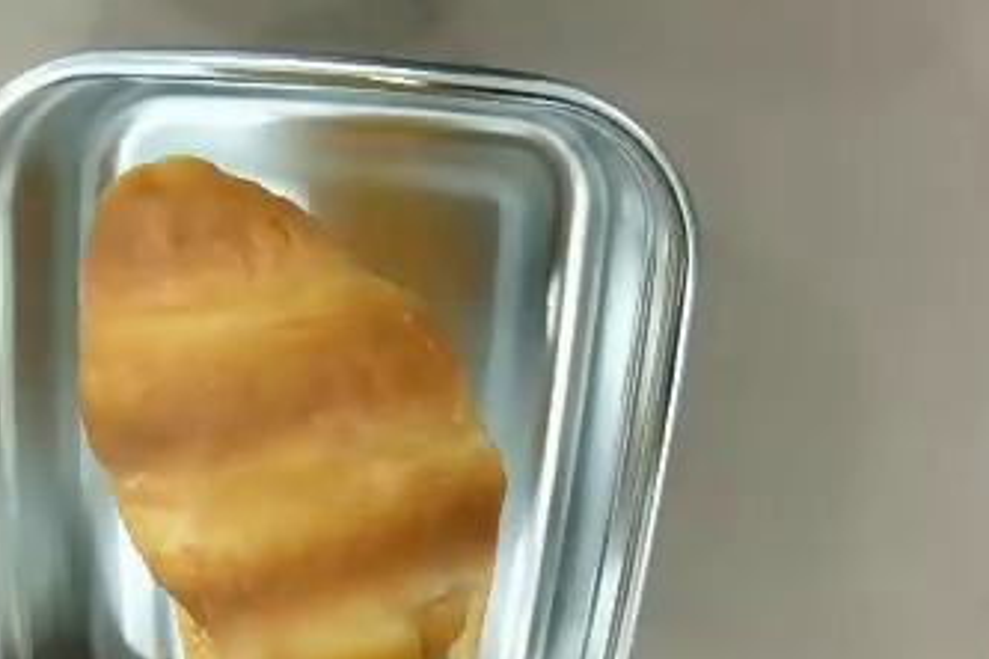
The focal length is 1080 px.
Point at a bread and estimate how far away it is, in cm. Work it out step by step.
Position in the image: (286, 437)
Endpoints: (151, 571), (467, 393)
Size in pixels = sqrt((467 - 151)^2 + (571 - 393)^2) = 363 px
Physical size: about 4.1 cm
Depth = focal length * physical size / size in pixels = 1080 * 4.1 / 363 = 12.2 cm
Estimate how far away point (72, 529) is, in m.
0.23
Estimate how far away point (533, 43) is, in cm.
21.3
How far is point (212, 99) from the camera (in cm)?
21.6
